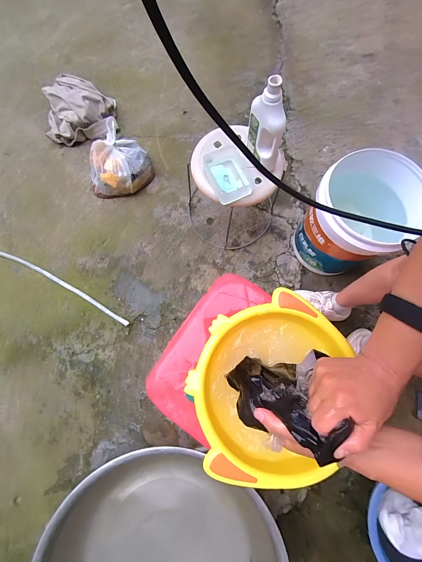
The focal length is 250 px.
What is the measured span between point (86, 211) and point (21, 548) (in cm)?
115.5

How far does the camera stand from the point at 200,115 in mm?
1219

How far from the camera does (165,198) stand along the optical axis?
3.611 ft

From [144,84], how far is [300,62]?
2.623 ft

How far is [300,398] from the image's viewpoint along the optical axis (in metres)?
0.317

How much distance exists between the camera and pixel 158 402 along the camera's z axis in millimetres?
461

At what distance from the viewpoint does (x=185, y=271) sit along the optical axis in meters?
1.022

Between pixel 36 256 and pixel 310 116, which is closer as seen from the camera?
pixel 36 256

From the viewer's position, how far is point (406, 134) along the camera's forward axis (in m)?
1.122

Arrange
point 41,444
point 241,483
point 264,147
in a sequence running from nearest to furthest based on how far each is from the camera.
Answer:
1. point 241,483
2. point 264,147
3. point 41,444

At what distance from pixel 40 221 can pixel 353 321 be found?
131.2 centimetres

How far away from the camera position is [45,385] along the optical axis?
0.894 m

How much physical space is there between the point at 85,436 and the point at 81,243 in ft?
2.334

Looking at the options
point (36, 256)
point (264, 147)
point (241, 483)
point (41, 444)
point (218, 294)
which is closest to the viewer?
point (241, 483)

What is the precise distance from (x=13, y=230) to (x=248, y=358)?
111.0 centimetres

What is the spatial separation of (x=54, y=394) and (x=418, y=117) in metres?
1.882

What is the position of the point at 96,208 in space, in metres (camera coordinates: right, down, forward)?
(-0.483, -0.309, 1.076)

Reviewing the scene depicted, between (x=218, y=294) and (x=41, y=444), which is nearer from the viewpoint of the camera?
(x=218, y=294)

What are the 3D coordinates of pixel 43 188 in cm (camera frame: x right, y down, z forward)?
(-72.8, -40.3, 110.3)

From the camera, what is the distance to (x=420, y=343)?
27.2cm

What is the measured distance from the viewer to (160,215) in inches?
42.44

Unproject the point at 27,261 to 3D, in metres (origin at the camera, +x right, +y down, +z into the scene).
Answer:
(-0.719, -0.077, 0.999)

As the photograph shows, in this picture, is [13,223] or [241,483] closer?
[241,483]
